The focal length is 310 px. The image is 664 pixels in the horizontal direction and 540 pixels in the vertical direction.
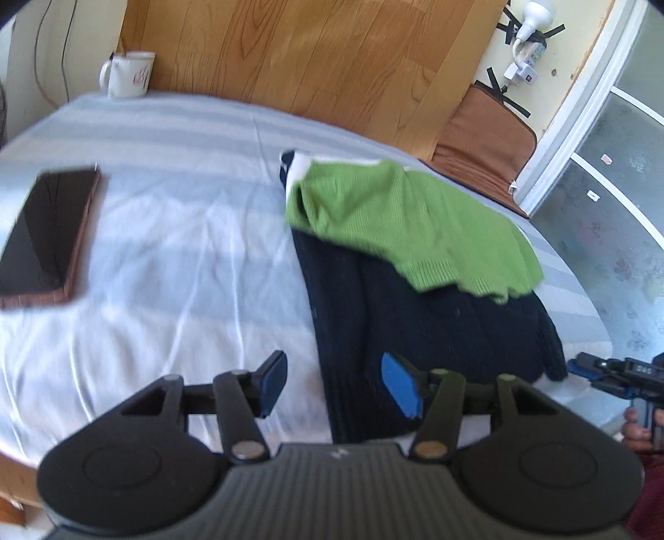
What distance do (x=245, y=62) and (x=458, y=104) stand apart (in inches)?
18.42

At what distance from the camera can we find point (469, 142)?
668 millimetres

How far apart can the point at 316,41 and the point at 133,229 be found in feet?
1.63

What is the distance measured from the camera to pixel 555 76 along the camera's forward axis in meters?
0.55

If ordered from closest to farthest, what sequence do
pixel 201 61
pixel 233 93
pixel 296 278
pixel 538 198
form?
pixel 296 278 < pixel 201 61 < pixel 233 93 < pixel 538 198

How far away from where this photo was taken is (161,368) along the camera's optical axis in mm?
146

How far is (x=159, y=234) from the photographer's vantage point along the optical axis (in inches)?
8.11

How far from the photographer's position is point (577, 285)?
0.54 m

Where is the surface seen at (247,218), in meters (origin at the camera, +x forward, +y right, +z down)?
(0.258, -0.080, -0.059)

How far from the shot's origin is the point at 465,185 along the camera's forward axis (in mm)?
622

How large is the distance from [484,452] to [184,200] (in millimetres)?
276

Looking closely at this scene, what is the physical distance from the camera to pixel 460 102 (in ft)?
1.92

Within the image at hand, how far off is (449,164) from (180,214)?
663mm

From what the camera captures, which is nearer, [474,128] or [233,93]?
[233,93]

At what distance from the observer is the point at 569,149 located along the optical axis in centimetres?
63.2

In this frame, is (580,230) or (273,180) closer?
(273,180)

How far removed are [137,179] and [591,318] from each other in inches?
29.54

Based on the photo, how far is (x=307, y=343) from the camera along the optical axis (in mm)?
198

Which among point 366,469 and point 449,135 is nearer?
point 366,469

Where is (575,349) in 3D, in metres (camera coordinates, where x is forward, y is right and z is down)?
(0.349, 0.347, 0.093)

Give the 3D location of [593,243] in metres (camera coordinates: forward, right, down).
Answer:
(0.592, 0.653, -0.109)

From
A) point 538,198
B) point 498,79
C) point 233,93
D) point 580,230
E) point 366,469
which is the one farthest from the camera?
point 538,198

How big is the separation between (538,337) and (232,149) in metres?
0.42
